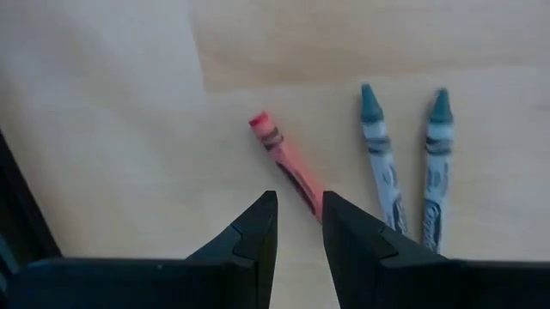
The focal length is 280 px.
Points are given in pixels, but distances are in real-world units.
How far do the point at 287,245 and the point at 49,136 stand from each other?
0.128m

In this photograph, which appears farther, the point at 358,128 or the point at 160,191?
the point at 160,191

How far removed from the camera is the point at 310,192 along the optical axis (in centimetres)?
12.4

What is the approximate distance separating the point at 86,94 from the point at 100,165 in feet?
0.114

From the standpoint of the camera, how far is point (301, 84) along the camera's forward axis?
0.108m

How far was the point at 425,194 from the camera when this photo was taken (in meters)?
0.115

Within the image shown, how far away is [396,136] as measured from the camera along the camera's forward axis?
111 millimetres

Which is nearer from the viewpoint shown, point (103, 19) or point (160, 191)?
point (103, 19)

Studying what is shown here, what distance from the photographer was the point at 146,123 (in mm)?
124

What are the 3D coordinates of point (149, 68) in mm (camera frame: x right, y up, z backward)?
(-52, 37, -114)

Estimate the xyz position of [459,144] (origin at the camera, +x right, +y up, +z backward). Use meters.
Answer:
(0.072, 0.005, -0.109)

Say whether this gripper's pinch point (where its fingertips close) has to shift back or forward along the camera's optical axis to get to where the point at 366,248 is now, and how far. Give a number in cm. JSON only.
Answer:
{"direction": "back", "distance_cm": 4.5}

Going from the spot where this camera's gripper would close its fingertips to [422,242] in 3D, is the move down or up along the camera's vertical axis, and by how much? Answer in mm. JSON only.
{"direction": "down", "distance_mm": 20}

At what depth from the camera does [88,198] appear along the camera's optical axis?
0.146 meters

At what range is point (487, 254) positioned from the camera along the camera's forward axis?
0.126 meters

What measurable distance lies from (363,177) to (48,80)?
145mm

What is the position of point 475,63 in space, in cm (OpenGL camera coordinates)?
(7.0, 3.3, -9.7)

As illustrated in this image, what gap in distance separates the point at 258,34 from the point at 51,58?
0.301ft

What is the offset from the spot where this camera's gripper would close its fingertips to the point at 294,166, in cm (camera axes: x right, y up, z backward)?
(-0.3, 1.5, -1.0)

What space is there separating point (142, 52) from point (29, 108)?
6.7 centimetres

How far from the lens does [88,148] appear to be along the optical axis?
133mm

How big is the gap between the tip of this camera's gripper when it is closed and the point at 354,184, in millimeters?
27

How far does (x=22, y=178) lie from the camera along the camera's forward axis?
0.479ft

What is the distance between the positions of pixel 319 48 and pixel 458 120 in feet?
0.196
